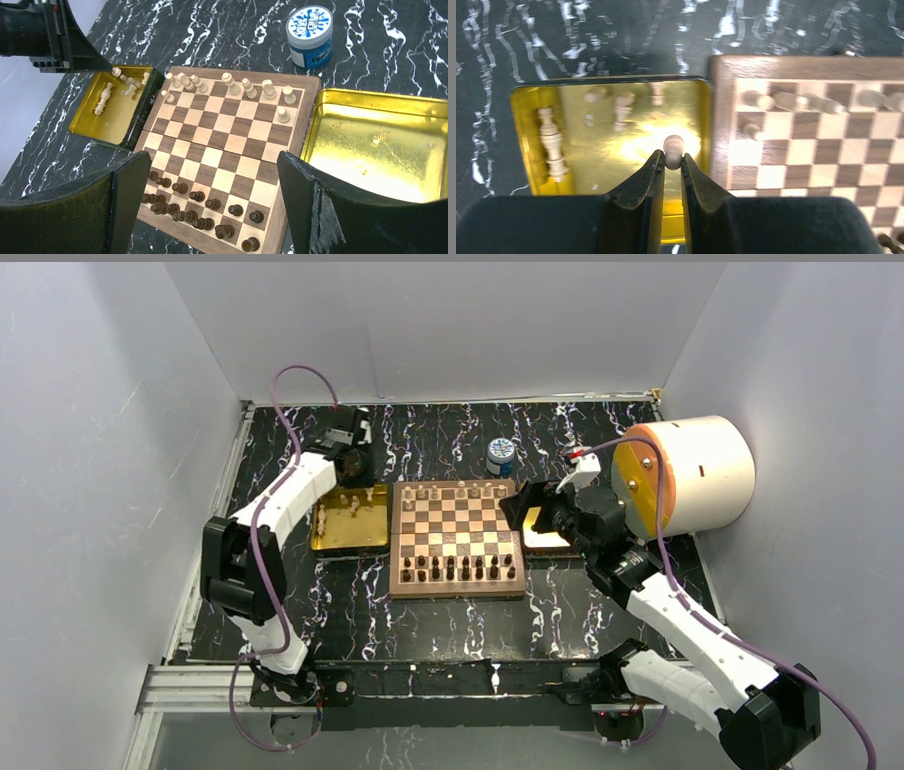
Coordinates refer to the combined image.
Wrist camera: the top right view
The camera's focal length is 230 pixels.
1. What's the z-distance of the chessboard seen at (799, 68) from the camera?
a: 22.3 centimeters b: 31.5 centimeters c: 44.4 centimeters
a
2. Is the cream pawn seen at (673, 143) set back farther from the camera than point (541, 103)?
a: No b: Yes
a
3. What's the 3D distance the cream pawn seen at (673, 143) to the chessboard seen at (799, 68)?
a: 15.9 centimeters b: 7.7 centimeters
a
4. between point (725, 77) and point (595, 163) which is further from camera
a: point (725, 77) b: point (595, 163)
b
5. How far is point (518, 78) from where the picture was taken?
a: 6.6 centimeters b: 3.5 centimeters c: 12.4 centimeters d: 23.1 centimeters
d
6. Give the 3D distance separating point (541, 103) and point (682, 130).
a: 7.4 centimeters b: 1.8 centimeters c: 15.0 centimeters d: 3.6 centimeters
c
